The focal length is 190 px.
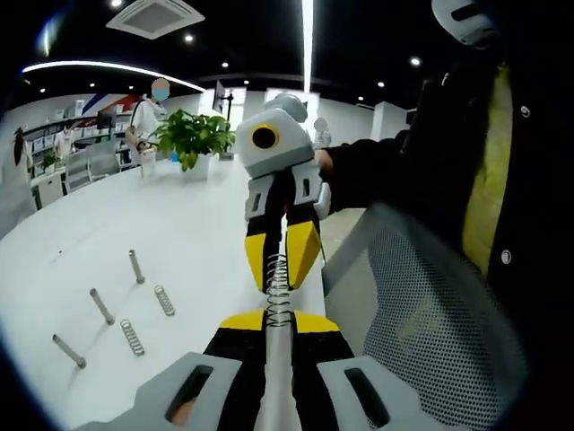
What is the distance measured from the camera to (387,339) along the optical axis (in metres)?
0.159

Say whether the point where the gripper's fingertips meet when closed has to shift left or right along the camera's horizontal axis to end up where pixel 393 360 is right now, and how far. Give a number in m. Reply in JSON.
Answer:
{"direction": "right", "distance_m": 0.111}

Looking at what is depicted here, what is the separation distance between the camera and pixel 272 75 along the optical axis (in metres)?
3.592

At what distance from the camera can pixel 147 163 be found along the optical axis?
733mm

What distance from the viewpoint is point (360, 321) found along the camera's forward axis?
21.8 centimetres

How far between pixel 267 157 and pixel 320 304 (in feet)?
0.715

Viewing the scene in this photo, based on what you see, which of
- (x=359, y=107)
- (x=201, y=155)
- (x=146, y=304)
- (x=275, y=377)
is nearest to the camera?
(x=275, y=377)

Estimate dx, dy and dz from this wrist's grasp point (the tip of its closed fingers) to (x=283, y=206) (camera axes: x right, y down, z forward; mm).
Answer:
(-2, -76, 82)

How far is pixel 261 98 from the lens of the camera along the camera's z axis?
4.410 meters

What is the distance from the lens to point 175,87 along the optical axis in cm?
395.9

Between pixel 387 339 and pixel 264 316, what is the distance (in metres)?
0.164

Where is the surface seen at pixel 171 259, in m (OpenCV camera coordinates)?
(-0.202, 0.066, 0.300)

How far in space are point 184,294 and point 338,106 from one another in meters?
5.178

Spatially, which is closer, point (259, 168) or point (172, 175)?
point (259, 168)

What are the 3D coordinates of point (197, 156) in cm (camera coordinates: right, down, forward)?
(-35.3, -28.0, 70.2)

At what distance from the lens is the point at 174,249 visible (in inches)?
12.99

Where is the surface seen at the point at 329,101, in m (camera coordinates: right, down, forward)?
(1.211, -3.121, 4.034)

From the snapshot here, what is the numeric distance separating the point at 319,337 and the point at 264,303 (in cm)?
19.8

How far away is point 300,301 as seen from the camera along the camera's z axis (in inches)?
10.50

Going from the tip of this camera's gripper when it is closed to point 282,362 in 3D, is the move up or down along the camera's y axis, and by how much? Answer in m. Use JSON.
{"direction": "down", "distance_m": 0.098}

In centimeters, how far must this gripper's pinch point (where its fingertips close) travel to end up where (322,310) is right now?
16.4

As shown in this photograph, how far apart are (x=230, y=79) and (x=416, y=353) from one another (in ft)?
18.600

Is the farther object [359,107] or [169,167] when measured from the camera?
[359,107]

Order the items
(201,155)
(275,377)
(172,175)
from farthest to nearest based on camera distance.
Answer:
(172,175) > (201,155) > (275,377)

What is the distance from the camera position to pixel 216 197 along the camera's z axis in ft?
2.021

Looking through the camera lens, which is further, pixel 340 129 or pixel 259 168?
pixel 340 129

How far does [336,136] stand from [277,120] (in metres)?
4.890
